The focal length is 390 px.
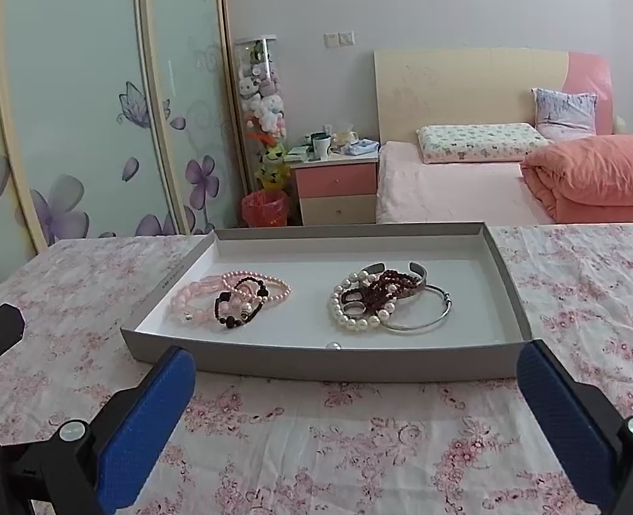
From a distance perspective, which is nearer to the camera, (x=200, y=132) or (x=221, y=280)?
(x=221, y=280)

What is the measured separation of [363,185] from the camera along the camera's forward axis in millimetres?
2021

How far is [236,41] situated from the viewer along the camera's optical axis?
1943mm

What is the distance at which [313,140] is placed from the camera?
82.67 inches

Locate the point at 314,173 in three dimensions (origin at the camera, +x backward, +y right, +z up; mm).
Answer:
(-2051, -13, 447)

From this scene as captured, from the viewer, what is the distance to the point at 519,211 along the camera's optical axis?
3.955 feet

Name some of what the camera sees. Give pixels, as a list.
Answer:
- dark bead bracelet [232,314]

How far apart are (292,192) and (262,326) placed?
6.400ft

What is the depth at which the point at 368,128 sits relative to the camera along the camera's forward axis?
2.236m

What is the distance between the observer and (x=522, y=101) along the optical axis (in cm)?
189.1

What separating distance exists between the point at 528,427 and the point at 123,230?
1.471 metres

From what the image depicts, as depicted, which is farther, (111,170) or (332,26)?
(332,26)

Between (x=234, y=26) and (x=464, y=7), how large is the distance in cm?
139.5

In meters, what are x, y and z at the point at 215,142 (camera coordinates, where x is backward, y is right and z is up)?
(-2.066, -0.578, 0.635)

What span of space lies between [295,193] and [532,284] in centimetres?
197.3

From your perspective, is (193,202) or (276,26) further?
(276,26)

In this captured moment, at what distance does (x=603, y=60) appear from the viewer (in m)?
1.670

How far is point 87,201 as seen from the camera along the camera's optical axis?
1165mm
